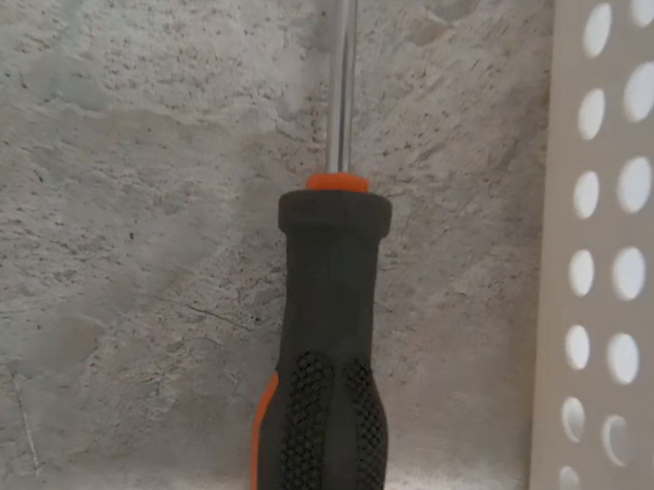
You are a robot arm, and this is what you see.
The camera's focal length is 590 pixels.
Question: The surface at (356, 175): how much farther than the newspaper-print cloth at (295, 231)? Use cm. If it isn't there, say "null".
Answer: null

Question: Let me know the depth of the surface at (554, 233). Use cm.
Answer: 14.3 cm

